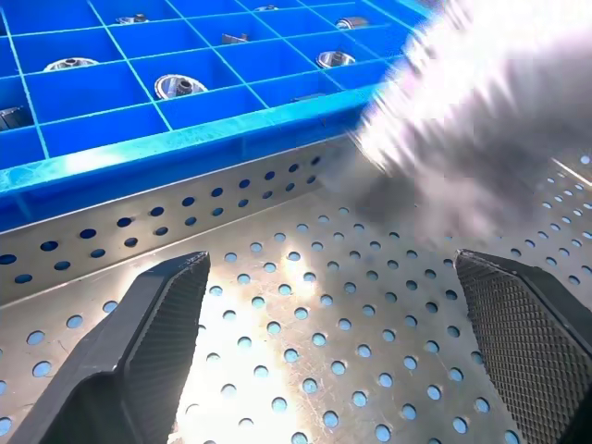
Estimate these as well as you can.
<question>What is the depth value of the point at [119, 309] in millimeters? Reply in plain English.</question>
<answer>Seen from the camera, the point at [119, 309] lies at a depth of 67 mm.</answer>
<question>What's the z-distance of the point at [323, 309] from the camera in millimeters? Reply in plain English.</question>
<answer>From the lens, the point at [323, 309] is about 190 mm away.</answer>
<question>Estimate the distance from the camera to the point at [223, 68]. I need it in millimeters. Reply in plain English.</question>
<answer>The point at [223, 68] lies at roughly 260 mm from the camera.</answer>
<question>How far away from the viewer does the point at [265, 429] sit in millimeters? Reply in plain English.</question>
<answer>The estimated depth of the point at [265, 429] from the camera is 150 mm.</answer>
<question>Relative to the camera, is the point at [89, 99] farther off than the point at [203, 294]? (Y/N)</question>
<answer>Y</answer>
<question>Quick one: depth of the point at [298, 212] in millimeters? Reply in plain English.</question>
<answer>The distance from the camera to the point at [298, 212] comes out to 234 mm.</answer>
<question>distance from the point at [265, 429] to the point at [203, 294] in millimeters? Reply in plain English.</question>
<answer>Going straight from the point at [265, 429] to the point at [203, 294] covers 86 mm.</answer>
